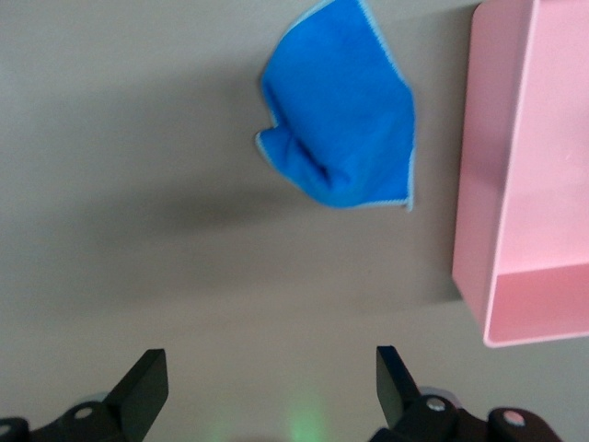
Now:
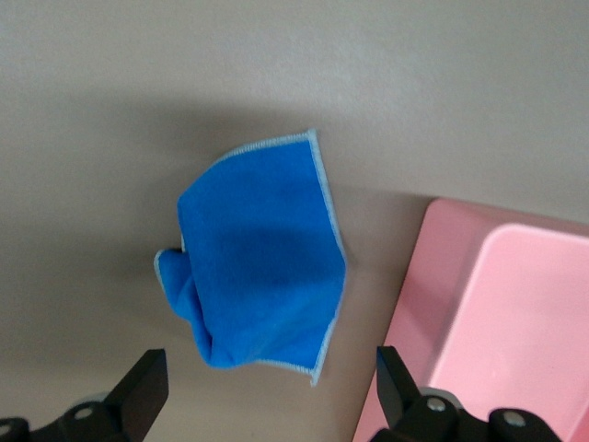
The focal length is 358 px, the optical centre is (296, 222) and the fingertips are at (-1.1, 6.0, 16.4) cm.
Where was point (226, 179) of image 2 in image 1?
[295, 48]
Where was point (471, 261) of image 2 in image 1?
[525, 34]
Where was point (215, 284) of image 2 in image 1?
[316, 129]
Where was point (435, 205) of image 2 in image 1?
[480, 9]
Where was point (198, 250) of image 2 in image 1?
[294, 108]
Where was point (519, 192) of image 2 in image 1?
out of view
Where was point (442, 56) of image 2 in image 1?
out of view
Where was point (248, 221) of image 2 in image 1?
[323, 78]
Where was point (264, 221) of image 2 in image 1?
[335, 75]
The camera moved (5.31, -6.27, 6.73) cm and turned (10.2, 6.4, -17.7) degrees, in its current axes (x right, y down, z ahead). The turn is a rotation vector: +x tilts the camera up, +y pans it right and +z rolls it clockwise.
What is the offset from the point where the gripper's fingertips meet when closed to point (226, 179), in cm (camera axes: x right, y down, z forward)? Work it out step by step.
Match in image 1: (295, 48)
Lens distortion: small
With the camera's turn undone = (295, 48) rotated by (-10.2, -6.4, 17.7) degrees = (297, 122)
Parallax in x = 297 - 226 = 71 px
Pixels from centre = 297 - 296 = 1 px
Depth = (focal length · move right - pixels from centre · move ahead) / parallax = (358 · 5.31 - 1 · 6.73) / 71 = (1900.98 - 6.73) / 71 = 1894.25 / 71 = 26.7 cm
Right of the camera = (x - centre x) · depth / focal length = (226 - 296) · 26.7 / 358 = -5.2 cm
Down from the camera = (y - centre y) · depth / focal length = (179 - 222) · 26.7 / 358 = -3.2 cm
From the fingertips = (right, down, depth) - fingertips = (-5.2, -3.2, 26.7) - (-1.1, 6.0, 16.4) = (-4.1, -9.2, 10.3) cm
Between the fingers? no
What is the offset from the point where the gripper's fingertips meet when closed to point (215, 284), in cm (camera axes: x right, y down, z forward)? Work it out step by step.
Match in image 1: (316, 129)
Lens distortion: small
With the camera's turn undone = (316, 129) rotated by (-10.2, -6.4, 17.7) degrees = (293, 198)
Parallax in y = 198 - 284 = -86 px
Pixels from centre = 198 - 222 = -24 px
Depth = (focal length · move down - pixels from centre · move ahead) / parallax = (358 · (-6.27) - (-24) · 6.73) / (-86) = (-2244.66 - (-161.52)) / (-86) = -2083.14 / (-86) = 24.2 cm
Right of the camera = (x - centre x) · depth / focal length = (215 - 296) · 24.2 / 358 = -5.5 cm
Down from the camera = (y - centre y) · depth / focal length = (284 - 222) · 24.2 / 358 = 4.2 cm
From the fingertips = (right, down, depth) - fingertips = (-5.5, 4.2, 24.2) - (-1.1, 6.0, 16.4) = (-4.4, -1.8, 7.8) cm
Between the fingers? no
